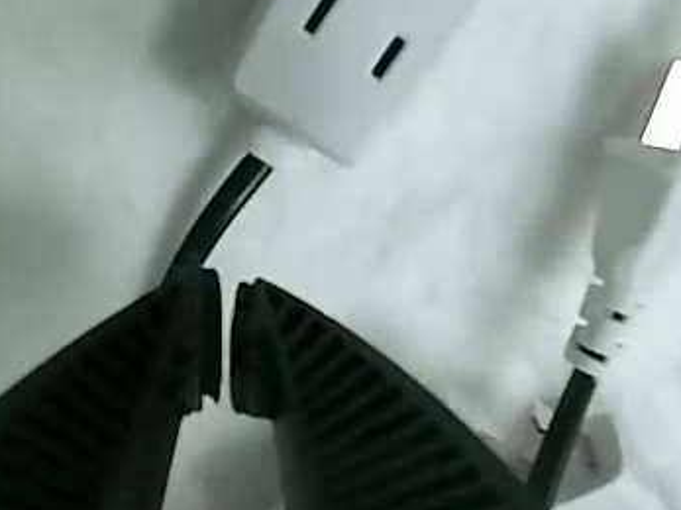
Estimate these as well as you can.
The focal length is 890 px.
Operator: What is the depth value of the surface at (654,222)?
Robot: I'd say 155 millimeters.
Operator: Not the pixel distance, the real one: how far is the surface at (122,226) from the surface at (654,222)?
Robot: About 93 millimeters, straight-line.
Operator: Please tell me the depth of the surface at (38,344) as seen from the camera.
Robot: Its depth is about 169 millimeters.
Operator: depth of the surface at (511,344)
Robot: It's roughly 171 millimeters from the lens.
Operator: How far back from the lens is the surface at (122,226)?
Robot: I'd say 163 millimeters.
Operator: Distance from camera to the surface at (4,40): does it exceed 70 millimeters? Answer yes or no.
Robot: yes
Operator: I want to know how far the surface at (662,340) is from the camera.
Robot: Approximately 172 millimeters.
